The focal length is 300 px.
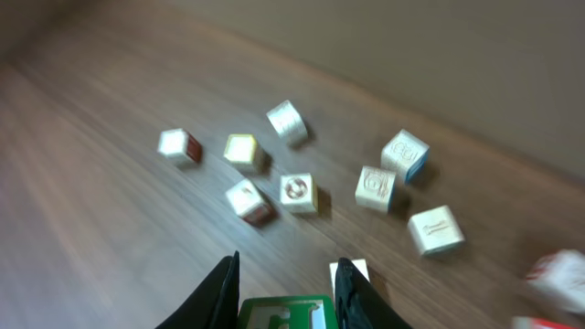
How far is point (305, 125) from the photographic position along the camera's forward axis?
0.353m

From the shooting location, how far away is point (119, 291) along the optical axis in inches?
12.70

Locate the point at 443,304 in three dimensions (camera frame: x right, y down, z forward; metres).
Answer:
(0.127, 0.115, 0.241)

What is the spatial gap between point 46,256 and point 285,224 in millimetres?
316

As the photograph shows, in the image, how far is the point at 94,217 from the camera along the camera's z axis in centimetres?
37.8

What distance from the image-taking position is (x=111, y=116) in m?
0.456

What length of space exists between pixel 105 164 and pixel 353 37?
1.202 feet

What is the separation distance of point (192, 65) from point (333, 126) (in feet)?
0.838

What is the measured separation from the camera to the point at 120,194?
1.256ft

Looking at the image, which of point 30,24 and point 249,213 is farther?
point 30,24

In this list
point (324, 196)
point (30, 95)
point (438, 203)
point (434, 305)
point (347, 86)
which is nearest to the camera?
point (434, 305)

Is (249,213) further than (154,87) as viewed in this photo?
No

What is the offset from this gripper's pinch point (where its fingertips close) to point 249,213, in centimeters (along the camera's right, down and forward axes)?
(-3.9, 1.4, 20.2)

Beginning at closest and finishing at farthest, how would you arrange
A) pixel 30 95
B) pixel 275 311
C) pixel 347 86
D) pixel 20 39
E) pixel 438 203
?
1. pixel 275 311
2. pixel 438 203
3. pixel 347 86
4. pixel 30 95
5. pixel 20 39

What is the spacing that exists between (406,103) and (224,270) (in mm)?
301

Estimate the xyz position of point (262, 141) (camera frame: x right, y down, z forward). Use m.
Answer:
(-0.032, -0.028, 0.359)

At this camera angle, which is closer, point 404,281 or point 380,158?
point 404,281

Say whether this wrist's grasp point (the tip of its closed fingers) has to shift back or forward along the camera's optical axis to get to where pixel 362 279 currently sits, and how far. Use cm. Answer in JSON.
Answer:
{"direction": "back", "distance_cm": 1.7}

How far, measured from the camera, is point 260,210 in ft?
0.992

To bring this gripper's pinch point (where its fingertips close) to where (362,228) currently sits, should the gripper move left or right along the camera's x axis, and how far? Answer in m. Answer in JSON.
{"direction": "right", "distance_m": 0.070}

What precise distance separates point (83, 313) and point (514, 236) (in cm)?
43.6

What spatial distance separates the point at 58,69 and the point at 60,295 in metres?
0.433

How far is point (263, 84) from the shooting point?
0.400 metres

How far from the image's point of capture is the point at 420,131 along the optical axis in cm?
31.2

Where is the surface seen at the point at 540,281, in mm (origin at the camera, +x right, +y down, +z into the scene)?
(184, 85, 215)

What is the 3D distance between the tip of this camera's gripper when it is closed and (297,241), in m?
0.205

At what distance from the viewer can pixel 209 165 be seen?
36.4cm
